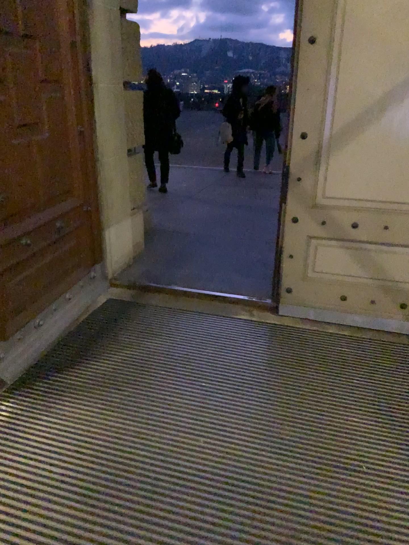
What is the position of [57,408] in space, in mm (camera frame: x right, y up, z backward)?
(-727, -708, -2256)

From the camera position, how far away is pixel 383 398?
2.36 meters

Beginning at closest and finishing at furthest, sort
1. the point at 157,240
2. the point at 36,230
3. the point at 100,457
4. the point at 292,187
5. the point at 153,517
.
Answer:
1. the point at 153,517
2. the point at 100,457
3. the point at 36,230
4. the point at 292,187
5. the point at 157,240

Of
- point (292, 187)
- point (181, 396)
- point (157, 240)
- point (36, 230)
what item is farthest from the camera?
point (157, 240)

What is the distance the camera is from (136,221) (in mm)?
4090

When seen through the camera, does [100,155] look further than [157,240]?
No

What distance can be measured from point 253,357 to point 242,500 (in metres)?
1.01

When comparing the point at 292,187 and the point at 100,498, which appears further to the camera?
the point at 292,187

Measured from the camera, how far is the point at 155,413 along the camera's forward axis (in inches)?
88.3

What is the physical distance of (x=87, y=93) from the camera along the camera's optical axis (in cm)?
303

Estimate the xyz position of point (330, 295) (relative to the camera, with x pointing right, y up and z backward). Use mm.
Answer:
(867, -201, -3107)

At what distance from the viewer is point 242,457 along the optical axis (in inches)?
77.9

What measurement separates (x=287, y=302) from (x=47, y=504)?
202 centimetres

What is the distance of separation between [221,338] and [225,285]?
746 millimetres

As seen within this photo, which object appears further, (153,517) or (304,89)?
(304,89)

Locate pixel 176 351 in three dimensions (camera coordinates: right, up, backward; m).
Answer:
(-0.16, -0.52, -2.76)

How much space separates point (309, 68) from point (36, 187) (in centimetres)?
172

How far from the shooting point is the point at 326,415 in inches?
88.0

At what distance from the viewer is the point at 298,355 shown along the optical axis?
2738 millimetres

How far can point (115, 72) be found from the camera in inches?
134

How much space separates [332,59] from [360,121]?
1.27 ft

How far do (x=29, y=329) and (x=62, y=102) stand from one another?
138 cm

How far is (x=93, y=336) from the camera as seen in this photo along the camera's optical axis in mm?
2895
